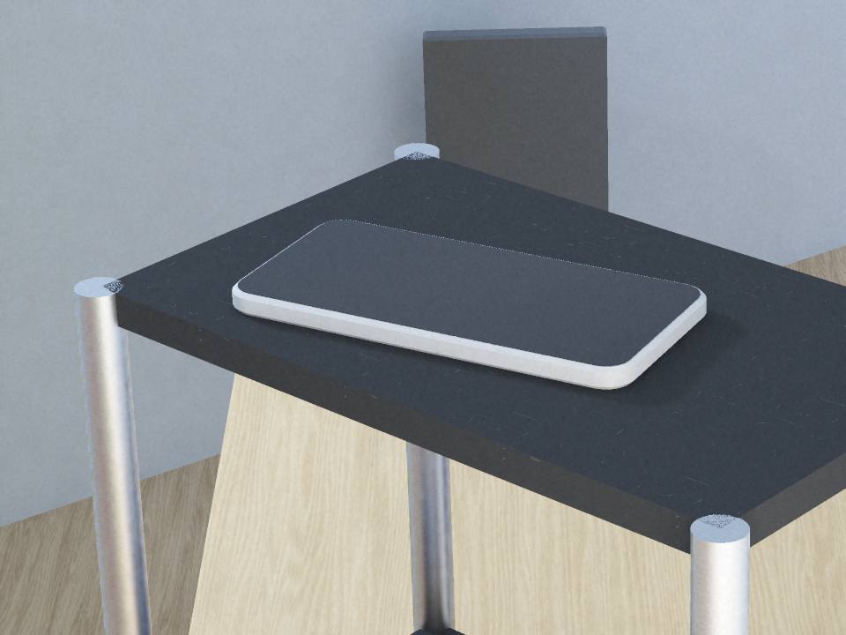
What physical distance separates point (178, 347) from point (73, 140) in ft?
8.573

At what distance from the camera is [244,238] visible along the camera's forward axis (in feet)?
3.604

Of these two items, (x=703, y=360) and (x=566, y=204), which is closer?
(x=703, y=360)

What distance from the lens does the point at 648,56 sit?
410.7cm

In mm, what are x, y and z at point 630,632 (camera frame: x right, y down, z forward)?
(116, 175, 1678)

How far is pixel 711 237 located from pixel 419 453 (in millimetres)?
3105

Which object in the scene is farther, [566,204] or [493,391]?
[566,204]

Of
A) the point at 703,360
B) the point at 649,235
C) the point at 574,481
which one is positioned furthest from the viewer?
the point at 649,235

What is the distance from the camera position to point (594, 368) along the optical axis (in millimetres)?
973

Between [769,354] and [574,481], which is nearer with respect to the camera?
[574,481]

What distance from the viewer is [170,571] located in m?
3.636

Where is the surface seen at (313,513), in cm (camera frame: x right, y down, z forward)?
(-6.6, 11.8, 181.7)

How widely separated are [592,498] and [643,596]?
2.628 ft

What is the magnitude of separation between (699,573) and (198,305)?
23.8cm

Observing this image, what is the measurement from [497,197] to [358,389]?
0.166 metres

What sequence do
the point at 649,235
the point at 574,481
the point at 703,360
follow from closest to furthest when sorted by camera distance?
the point at 574,481 < the point at 703,360 < the point at 649,235

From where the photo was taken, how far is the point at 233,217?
3.799 metres

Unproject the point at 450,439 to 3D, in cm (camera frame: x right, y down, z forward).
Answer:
(0.9, 3.9, 96.0)

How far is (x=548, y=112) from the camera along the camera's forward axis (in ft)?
12.527

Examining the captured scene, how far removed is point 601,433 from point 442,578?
307 mm

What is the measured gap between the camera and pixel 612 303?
101.6 centimetres

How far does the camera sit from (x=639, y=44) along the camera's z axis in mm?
4091

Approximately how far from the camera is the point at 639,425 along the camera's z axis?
3.122 ft
